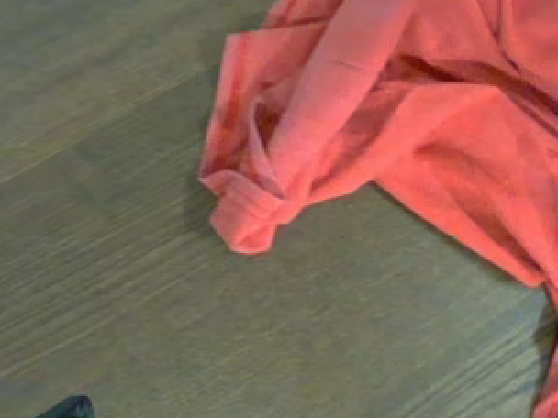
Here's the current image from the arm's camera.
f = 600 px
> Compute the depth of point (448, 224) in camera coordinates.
34.5 cm
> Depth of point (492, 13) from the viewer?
33.1 cm
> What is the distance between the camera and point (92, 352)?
35.1 cm
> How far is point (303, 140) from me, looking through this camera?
33.1 cm
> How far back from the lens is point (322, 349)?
34.4 cm
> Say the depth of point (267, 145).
33.8 cm
